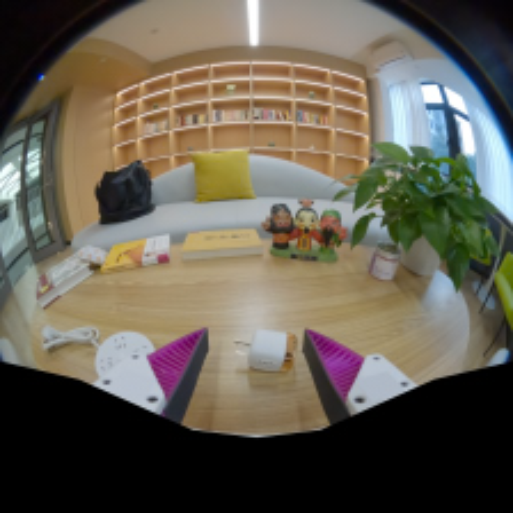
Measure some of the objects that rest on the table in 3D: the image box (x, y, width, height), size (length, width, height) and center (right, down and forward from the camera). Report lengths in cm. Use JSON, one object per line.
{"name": "white plastic charger", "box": [247, 330, 39, 41], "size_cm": [4.1, 3.2, 5.4], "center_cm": [1.2, 12.0, 21.7]}

